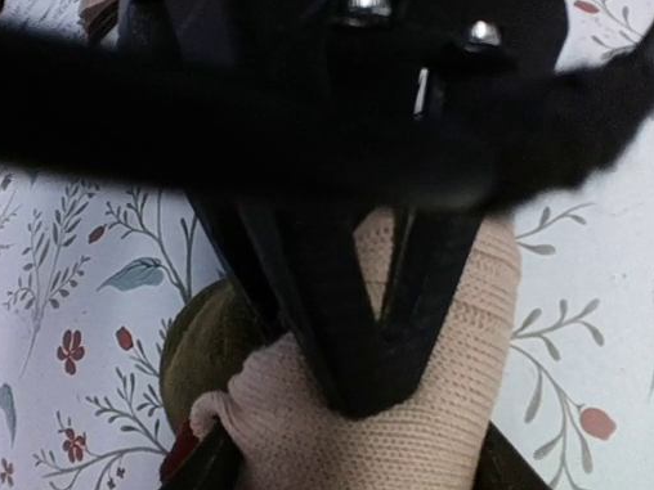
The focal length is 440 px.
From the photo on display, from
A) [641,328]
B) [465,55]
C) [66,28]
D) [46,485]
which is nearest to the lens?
[465,55]

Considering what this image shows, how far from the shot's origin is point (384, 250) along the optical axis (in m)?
0.084

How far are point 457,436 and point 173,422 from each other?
0.085 meters

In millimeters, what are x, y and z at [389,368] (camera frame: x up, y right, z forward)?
(-20, 10, 70)

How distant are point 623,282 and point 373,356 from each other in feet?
0.266

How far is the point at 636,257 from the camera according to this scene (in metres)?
0.102

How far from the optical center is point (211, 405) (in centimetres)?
9.1

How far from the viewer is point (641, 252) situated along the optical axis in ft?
0.333

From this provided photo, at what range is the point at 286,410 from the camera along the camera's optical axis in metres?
0.076

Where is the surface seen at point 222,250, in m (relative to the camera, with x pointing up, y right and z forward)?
(-0.001, -0.020, 0.081)

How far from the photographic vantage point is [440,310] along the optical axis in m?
0.073

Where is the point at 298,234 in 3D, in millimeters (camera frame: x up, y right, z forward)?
(1, -4, 53)

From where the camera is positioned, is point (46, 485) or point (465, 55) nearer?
point (465, 55)

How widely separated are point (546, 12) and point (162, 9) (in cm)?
6.7

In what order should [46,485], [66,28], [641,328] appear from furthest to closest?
[66,28] → [46,485] → [641,328]

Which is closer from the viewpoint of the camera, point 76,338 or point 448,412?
point 448,412

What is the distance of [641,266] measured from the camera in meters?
0.100

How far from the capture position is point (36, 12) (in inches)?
12.42

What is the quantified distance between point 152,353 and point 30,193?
128mm

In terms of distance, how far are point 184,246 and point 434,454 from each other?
110 mm

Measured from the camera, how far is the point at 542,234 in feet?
0.371

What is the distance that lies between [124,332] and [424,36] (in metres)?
0.138
